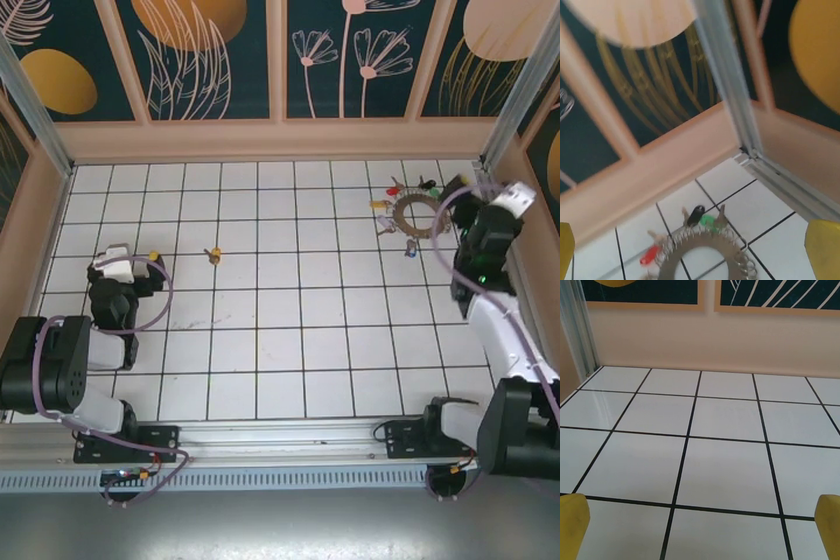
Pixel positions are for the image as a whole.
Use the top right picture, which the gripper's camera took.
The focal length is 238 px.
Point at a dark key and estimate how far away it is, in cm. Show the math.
Location: (695, 212)
Endpoints: (689, 226), (702, 206)
Span in the image = sqrt((702 - 689)**2 + (226 - 206)**2) = 24 px
True span ~ 4.6 cm
Distance from the camera = focal length * true span / span in the image = 238 * 4.6 / 24 = 45.6 cm
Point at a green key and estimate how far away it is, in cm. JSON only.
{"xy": [708, 221], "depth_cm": 42.2}
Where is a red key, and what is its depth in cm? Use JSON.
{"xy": [648, 255], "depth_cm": 41.1}
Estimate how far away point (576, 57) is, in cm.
38.8
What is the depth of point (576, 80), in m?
0.402
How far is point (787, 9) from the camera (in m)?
0.296
